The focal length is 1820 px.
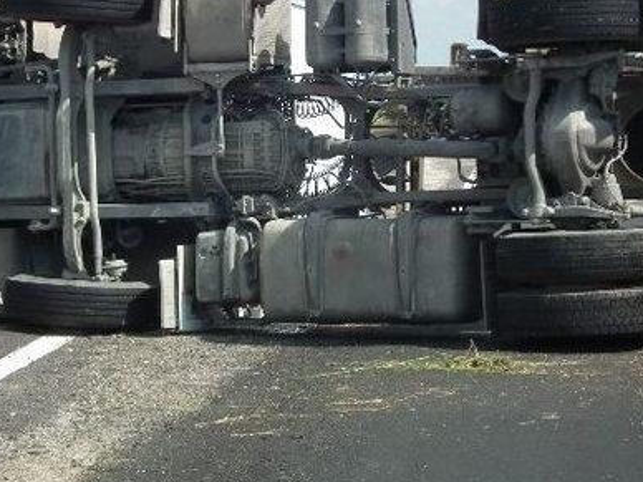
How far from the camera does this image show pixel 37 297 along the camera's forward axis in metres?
12.9

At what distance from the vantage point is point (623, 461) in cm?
778

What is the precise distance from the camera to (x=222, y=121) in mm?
13111

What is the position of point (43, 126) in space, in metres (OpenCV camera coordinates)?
(-2.06, -0.85, 13.44)

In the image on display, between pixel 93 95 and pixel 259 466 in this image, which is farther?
pixel 93 95

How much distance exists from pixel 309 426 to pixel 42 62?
18.3 ft

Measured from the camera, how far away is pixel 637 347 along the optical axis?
11719 mm

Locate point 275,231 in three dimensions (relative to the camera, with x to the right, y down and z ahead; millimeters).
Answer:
(-315, -69, 12618)

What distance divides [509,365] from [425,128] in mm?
2667

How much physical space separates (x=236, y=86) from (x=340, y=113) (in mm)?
783

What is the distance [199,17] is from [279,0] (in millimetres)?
676

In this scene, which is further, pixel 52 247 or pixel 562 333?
pixel 52 247

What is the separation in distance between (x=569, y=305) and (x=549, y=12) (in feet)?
6.21

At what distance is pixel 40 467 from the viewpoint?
7.92 metres

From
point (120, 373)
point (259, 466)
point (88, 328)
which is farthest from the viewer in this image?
point (88, 328)

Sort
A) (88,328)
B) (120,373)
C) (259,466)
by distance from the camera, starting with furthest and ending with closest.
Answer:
(88,328)
(120,373)
(259,466)

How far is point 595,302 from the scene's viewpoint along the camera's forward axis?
11245 millimetres

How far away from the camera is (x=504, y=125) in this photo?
1241cm

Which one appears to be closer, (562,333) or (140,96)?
(562,333)

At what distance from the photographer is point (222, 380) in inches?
415

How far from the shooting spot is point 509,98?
12361 millimetres

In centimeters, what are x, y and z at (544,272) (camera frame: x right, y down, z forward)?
(138, 19, 1137)

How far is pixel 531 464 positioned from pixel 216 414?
2.05 metres
